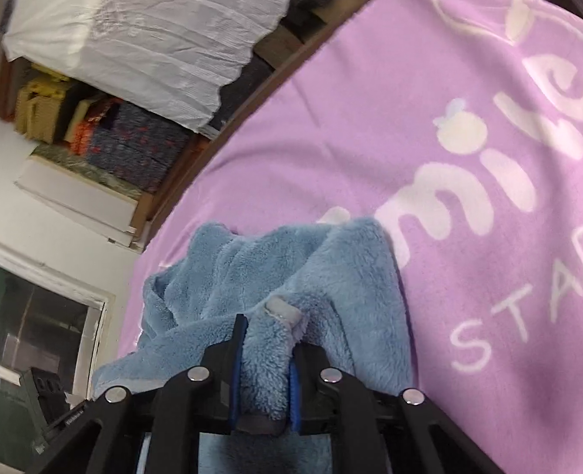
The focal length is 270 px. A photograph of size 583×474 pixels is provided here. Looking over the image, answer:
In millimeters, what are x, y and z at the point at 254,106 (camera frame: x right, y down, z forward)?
(-60, -228, 422)

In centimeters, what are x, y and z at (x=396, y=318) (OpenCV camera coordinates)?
(4.6, 3.4, 10.4)

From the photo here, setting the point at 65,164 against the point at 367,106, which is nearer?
the point at 367,106

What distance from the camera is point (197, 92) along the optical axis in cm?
87.6

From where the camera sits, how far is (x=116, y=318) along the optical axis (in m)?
1.100

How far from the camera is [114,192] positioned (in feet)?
4.330

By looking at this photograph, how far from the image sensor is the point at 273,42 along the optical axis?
837 millimetres

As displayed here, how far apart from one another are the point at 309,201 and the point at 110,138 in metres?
1.459

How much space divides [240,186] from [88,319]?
4.418 feet

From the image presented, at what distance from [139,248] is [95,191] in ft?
1.473

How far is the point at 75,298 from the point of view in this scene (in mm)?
1055

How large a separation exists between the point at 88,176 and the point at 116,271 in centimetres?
60.9

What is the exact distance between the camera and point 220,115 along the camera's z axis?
3.584 ft

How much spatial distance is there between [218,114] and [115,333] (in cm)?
117.7

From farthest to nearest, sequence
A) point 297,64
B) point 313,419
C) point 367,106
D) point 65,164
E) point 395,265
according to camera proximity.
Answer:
point 65,164
point 297,64
point 367,106
point 395,265
point 313,419

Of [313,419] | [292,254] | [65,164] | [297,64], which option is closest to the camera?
[313,419]

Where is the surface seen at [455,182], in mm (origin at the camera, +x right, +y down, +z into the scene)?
(84, -29, 116)

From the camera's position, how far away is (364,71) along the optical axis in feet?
0.705

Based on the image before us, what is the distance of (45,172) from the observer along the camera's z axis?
0.999 metres

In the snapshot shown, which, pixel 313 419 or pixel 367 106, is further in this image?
pixel 367 106

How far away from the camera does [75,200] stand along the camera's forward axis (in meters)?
1.103

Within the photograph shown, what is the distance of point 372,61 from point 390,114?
93 millimetres

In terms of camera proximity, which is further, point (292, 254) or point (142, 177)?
point (142, 177)
